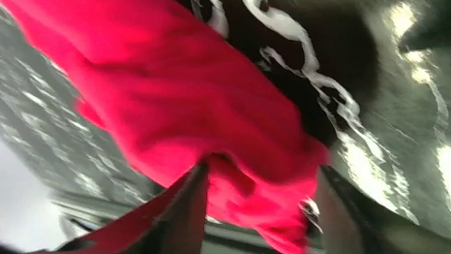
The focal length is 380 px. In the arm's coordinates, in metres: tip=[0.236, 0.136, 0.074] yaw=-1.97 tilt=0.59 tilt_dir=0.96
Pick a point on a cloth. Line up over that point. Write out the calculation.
Cloth: pixel (179, 99)
Going straight down, the gripper lands at: (334, 86)
Offset right in the picture: about -0.052 m
Offset up in the picture: about 0.007 m (as if seen from straight overhead; perspective puts the point's pixel below the landing spot)
Picture right, in the arm's axes = (cos(yaw), sin(yaw)) = (cos(-1.97), sin(-1.97)) = (-0.389, -0.921)
Picture up, in the arm's axes = (-sin(yaw), cos(yaw)) = (0.921, -0.389)
Move = offset right * picture right + offset up * picture up = -0.052 * (-0.389, -0.921) + 0.007 * (0.921, -0.389) = (0.027, 0.045) m
Goal = tip + move = (0.236, 0.136) + (0.027, 0.045) = (0.263, 0.181) m
Distance to move = sqrt(0.027^2 + 0.045^2) = 0.052 m
Lined up before moving (within 0.02 m)? 0.052 >= 0.02, so no
